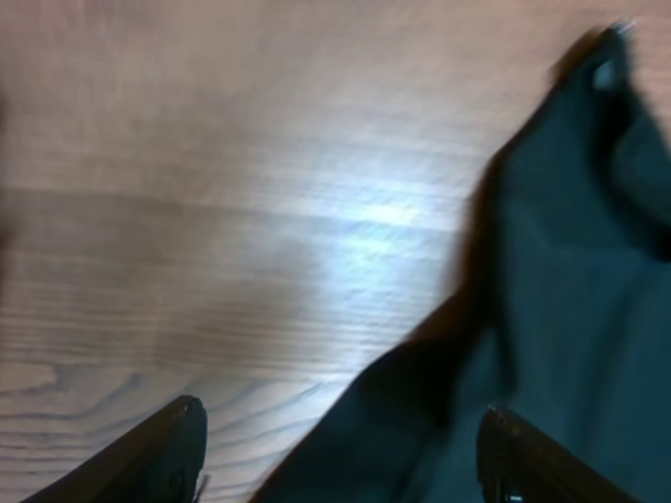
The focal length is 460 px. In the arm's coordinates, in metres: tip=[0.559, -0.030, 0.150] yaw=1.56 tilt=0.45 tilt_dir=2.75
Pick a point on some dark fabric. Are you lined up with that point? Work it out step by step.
Dark fabric: pixel (623, 334)
Where the gripper would land: (292, 307)
Error right in the picture ≈ 0.203 m
Error up in the picture ≈ -0.020 m
Picture right, in the arm's axes = (cos(yaw), sin(yaw)) = (cos(1.56), sin(1.56)) = (0.011, 1.000)
Picture up, in the arm's axes = (-sin(yaw), cos(yaw)) = (-1.000, 0.011)
Move = error right * picture right + error up * picture up = 0.203 * (0.011, 1.000) + (-0.020) * (-1.000, 0.011) = (0.022, 0.203) m
Goal = tip + move = (0.559, -0.030) + (0.022, 0.203) = (0.581, 0.173) m
Distance to move = sqrt(0.022^2 + 0.203^2) = 0.204 m
Lined up (within 0.02 m)? 0.204 >= 0.02, so no
